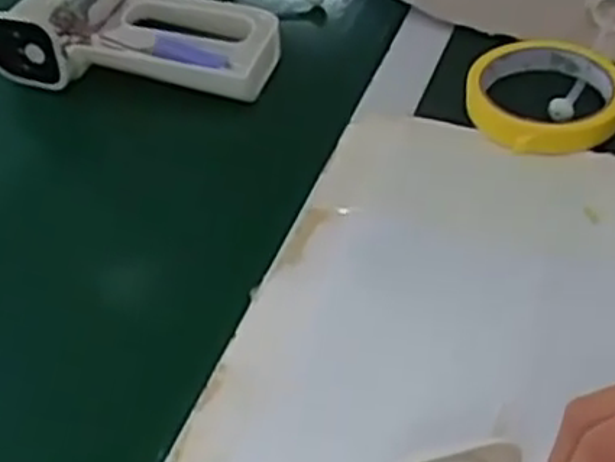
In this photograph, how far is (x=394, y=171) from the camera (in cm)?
50.6

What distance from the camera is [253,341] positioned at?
0.426 metres

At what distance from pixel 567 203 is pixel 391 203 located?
9.3 cm

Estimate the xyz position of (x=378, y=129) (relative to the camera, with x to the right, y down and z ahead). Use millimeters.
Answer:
(42, -59, 531)

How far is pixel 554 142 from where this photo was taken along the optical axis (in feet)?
1.648

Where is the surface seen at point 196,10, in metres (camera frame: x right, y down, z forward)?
(-0.077, -0.155, 0.663)

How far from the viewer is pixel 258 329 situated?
43.1 centimetres

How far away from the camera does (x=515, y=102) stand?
1.884ft

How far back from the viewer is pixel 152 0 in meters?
0.668

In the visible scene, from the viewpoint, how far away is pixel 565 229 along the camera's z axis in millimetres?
460

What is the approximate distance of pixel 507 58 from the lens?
0.558m

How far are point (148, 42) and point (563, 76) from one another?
0.901 ft

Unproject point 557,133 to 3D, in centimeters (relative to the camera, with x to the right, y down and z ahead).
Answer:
(14.0, -5.4, 50.0)

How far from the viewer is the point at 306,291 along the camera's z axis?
0.446 meters

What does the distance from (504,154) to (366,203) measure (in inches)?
3.51
